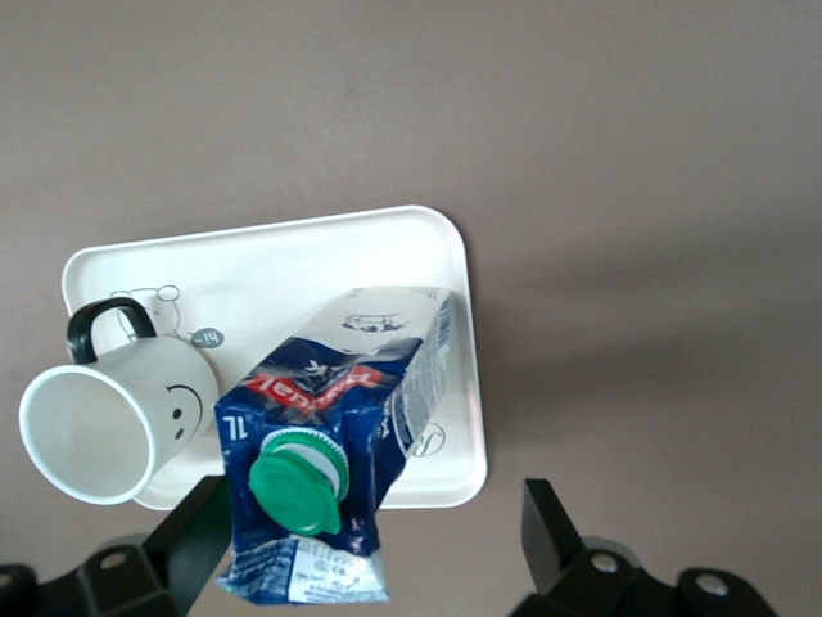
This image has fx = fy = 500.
In the gripper frame, the vertical correction needed to align with the milk seen at (338, 429) is 0.020 metres up.
From the fingertips, the distance to the cup seen at (111, 427) comes to 0.278 metres.
The left/right gap between the gripper fingers and the milk seen at (338, 429) measures 0.014 metres left.
